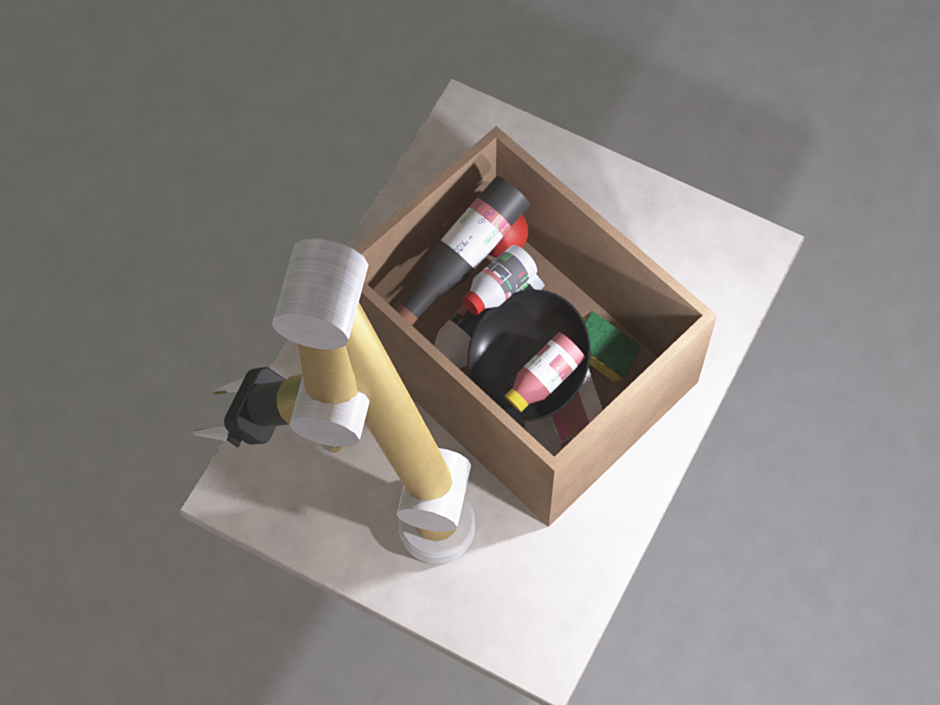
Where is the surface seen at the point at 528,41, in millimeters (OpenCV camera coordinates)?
(124, -657, 3674)

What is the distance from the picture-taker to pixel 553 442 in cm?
238.6

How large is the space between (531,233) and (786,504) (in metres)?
1.030

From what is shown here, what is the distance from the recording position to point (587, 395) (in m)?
2.313

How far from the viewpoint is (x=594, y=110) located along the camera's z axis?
3.604 meters

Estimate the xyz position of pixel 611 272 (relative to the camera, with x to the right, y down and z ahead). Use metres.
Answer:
(0.192, -0.109, 2.355)

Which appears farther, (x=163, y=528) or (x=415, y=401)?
(x=163, y=528)

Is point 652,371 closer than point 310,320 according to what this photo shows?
No

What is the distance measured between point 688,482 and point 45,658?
1227mm

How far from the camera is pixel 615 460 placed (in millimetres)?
2370

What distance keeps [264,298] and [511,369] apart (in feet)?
3.942

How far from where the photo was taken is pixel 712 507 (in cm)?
324.8

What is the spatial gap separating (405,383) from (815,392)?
1215 mm

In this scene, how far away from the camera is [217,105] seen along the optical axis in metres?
3.617

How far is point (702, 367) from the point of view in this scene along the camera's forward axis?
93.59 inches

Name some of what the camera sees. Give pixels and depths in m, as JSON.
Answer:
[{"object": "bottle", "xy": [465, 245], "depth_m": 2.287}]

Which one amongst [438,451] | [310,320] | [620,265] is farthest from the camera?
[620,265]

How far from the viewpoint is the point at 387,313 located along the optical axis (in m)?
2.229
